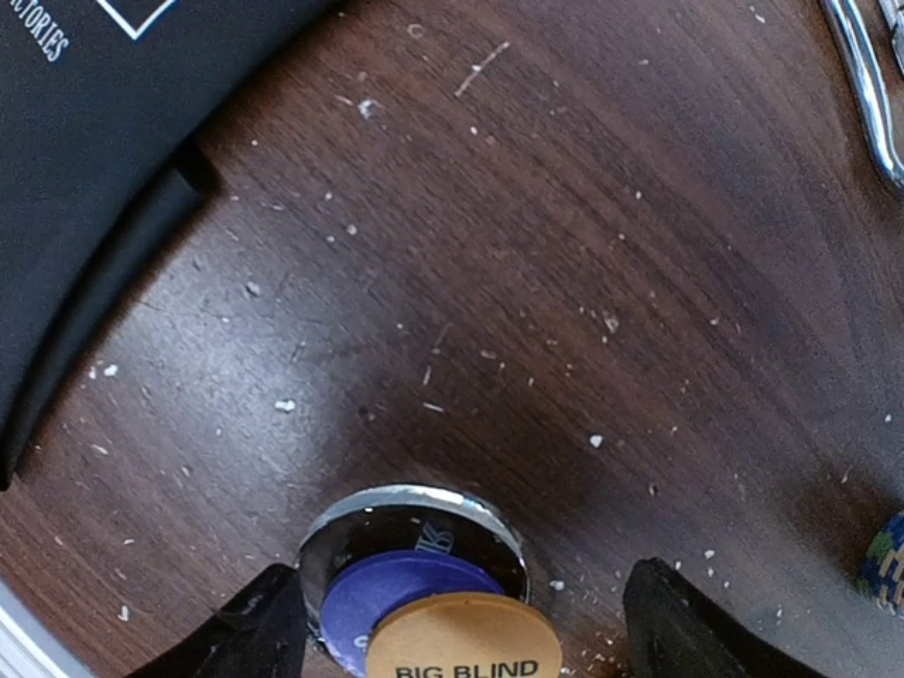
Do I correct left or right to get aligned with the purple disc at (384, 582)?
The purple disc? left.
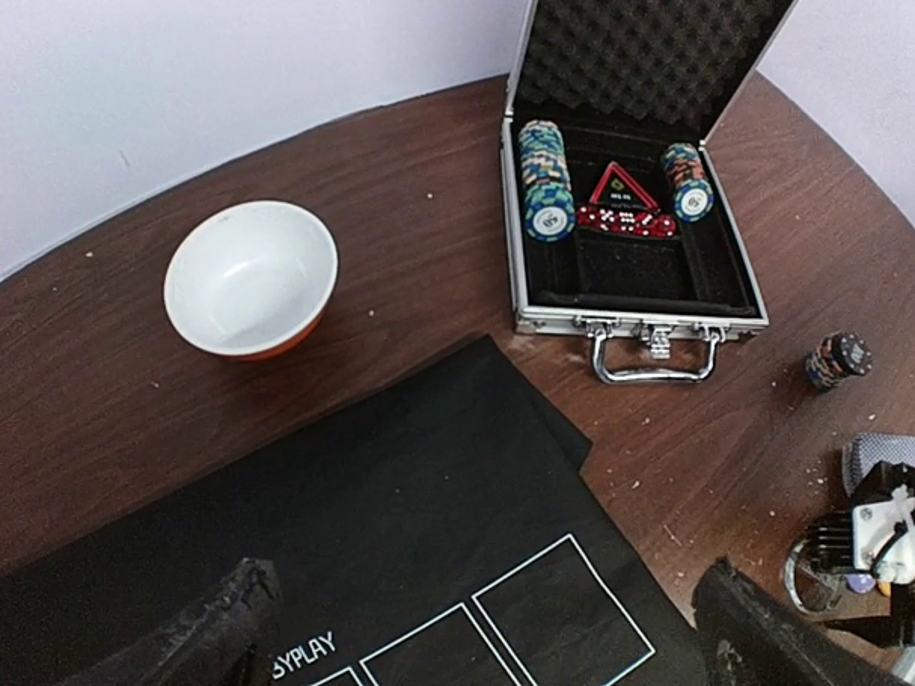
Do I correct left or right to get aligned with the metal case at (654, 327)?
The metal case? right.
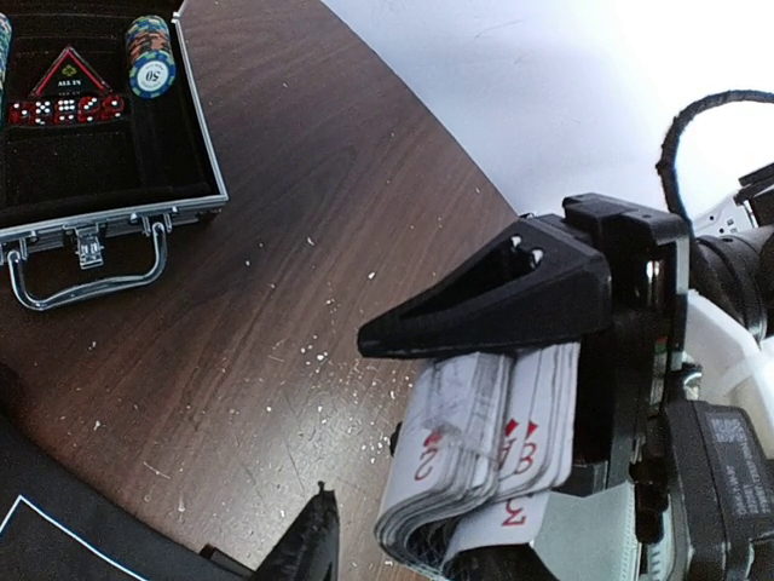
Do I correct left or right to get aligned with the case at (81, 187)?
The case at (81, 187)? left.
